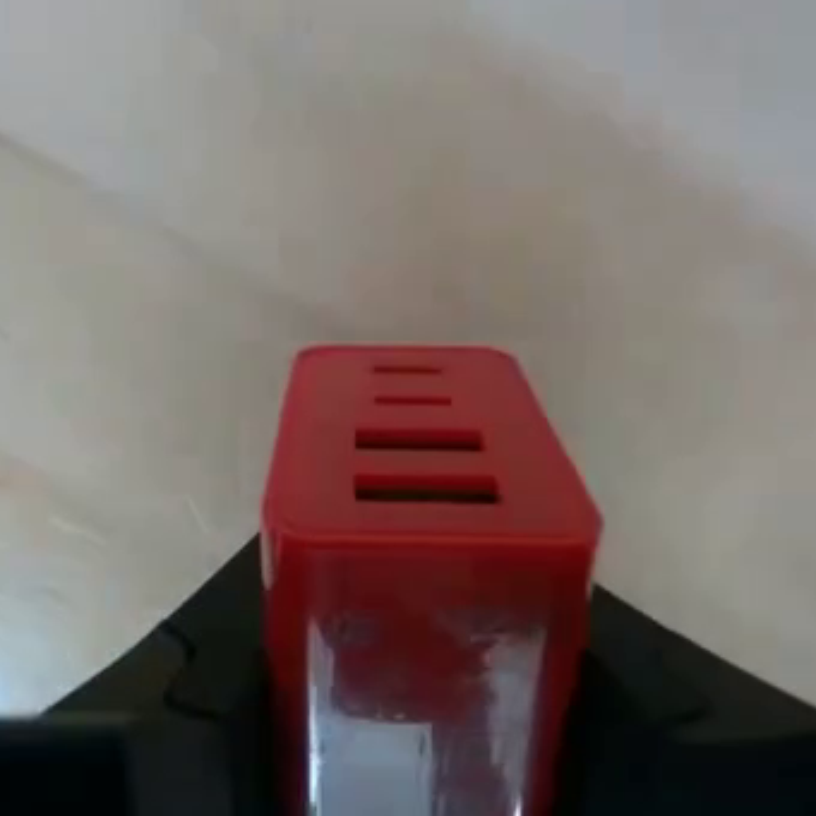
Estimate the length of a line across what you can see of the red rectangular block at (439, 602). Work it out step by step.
Physical span ≈ 2.8 cm
Edge pixels: (265, 602), (586, 602)
Span in the image = 586 − 265 = 321 px
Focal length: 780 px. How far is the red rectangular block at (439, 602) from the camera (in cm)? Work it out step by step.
Distance from the camera = focal length × physical span ÷ span in the image = 780 × 2.8 ÷ 321 = 6.8 cm
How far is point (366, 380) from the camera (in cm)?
9.8
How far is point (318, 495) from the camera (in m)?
0.071
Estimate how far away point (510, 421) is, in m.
0.087
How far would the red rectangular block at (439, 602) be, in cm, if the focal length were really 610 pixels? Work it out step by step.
Distance from the camera = focal length × physical span ÷ span in the image = 610 × 2.8 ÷ 321 = 5.3 cm
